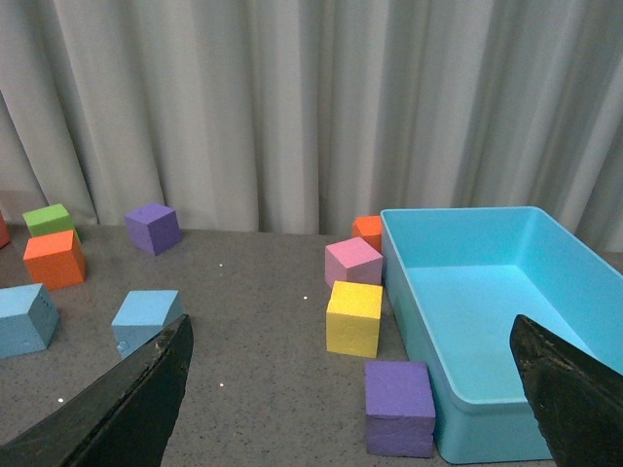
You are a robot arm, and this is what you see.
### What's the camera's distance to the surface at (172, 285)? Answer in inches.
22.8

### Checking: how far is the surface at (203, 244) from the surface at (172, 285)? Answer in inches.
4.7

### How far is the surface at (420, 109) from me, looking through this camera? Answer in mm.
652

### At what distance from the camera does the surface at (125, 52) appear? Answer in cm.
57.8

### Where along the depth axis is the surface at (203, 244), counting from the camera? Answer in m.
0.679

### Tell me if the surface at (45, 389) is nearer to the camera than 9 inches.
no

